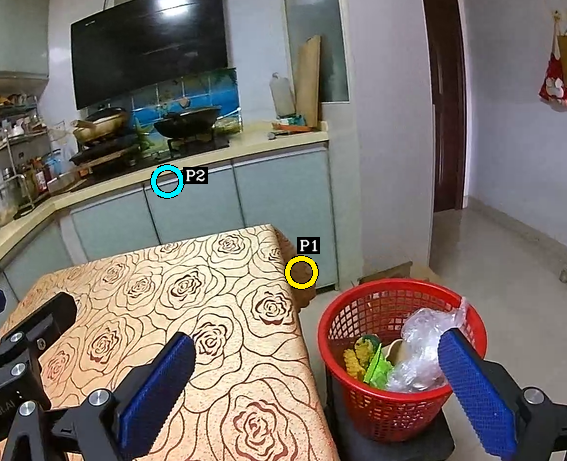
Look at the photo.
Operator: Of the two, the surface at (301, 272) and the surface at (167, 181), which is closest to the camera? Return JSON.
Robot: {"result": "surface at (301, 272)"}
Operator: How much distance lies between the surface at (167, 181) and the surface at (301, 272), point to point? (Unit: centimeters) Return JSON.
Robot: {"result_cm": 67.2}
